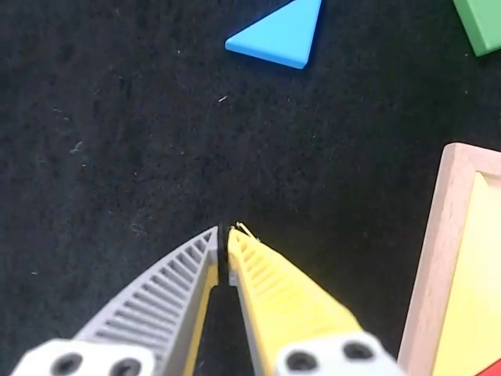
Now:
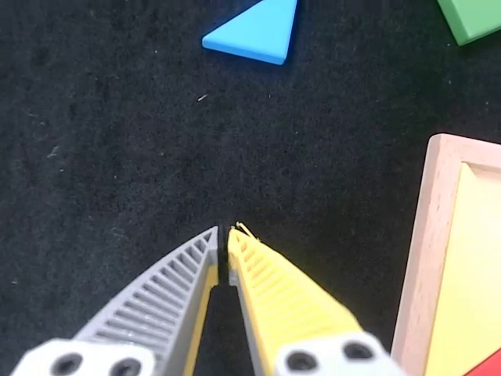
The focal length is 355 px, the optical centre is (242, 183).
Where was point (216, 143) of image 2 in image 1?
[235, 144]
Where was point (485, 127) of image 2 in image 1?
[499, 137]
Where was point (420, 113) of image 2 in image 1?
[436, 121]
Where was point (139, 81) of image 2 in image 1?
[162, 81]
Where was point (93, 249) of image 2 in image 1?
[112, 243]
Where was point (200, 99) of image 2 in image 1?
[220, 100]
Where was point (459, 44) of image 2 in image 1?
[477, 55]
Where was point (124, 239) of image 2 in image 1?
[142, 234]
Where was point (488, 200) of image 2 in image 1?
[499, 210]
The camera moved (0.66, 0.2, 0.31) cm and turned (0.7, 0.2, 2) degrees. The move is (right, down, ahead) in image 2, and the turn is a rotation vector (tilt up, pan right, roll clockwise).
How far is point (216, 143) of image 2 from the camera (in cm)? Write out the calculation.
In image 1: (235, 144)
Lens distortion: small
Corrected for the turn = (235, 144) rotated by (-0.7, -0.2, -2) degrees = (232, 149)
Disparity in x = 232 - 216 = 16 px
Pixels from centre = 232 - 242 = -10 px
Depth = (focal length × move right - pixels from centre × move ahead) / disparity = (355 × 0.66 - (-10) × 0.31) / 16 = (234.3 - (-3.1)) / 16 = 237.4 / 16 = 14.8 cm
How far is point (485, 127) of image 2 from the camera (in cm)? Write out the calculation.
In image 1: (499, 137)
Lens distortion: small
Corrected for the turn = (499, 137) rotated by (-0.7, -0.2, -2) degrees = (495, 133)
Disparity in x = 495 - 485 = 10 px
Pixels from centre = 495 - 242 = 253 px
Depth = (focal length × move right - pixels from centre × move ahead) / disparity = (355 × 0.66 - 253 × 0.31) / 10 = (234.3 - 78.43) / 10 = 155.87 / 10 = 15.6 cm
